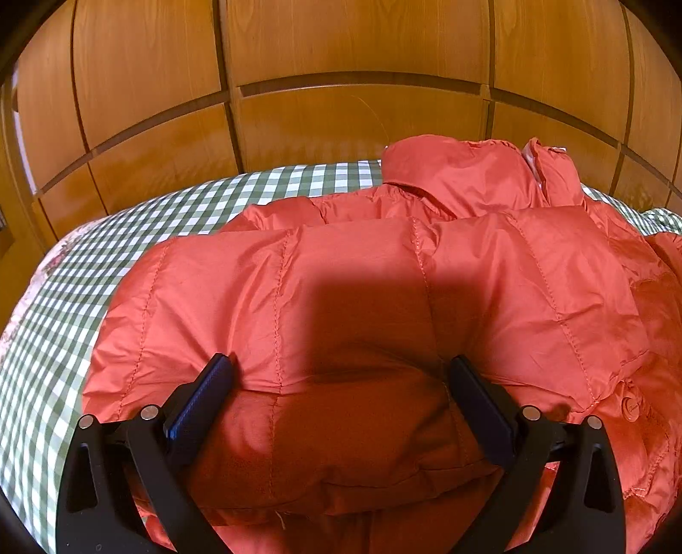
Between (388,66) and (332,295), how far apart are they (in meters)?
0.35

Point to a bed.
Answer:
(84,264)

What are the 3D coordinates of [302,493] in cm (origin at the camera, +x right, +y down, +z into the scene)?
(-1.4, 7.8, 7.1)

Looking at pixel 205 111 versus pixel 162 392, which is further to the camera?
pixel 205 111

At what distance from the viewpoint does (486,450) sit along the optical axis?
0.06 meters

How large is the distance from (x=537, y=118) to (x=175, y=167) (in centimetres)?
65.0

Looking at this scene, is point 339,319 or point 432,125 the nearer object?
point 339,319

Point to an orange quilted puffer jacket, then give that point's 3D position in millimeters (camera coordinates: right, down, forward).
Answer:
(362, 298), at (10, 10, 121)

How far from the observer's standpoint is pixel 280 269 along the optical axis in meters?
0.13

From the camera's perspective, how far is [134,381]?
0.10 m

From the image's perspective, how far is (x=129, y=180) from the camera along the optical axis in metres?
0.38

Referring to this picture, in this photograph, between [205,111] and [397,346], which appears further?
[205,111]

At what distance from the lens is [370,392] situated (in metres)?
0.10

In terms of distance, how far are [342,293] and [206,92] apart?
15.97 inches

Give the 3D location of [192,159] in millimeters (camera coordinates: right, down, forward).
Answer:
(-258, -207, 374)

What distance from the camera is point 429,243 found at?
141 mm

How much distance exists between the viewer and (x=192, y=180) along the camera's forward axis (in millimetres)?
402

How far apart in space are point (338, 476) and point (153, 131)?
53.3cm

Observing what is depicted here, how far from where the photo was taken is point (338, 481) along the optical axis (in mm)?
75
